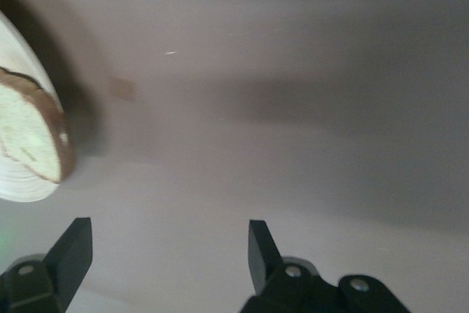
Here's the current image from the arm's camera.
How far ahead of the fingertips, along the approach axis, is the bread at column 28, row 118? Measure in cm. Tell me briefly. Close to 17.0 cm.
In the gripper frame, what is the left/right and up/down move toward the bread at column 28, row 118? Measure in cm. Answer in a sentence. 15.1 cm left and 3.3 cm up should do it.
